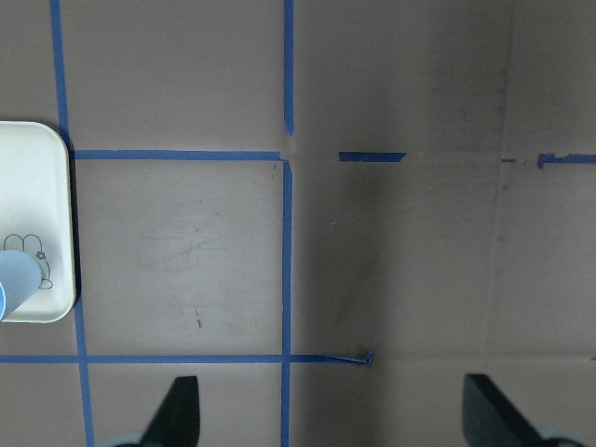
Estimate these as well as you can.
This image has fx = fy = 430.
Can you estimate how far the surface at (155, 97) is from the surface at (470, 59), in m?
0.339
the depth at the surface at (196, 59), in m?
0.453
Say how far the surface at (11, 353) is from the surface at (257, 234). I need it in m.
0.325
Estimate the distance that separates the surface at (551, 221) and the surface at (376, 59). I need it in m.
0.273
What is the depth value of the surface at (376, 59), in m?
0.458
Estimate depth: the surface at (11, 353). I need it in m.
0.506
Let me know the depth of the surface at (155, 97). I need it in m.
0.458
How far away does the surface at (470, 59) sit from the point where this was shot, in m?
0.461
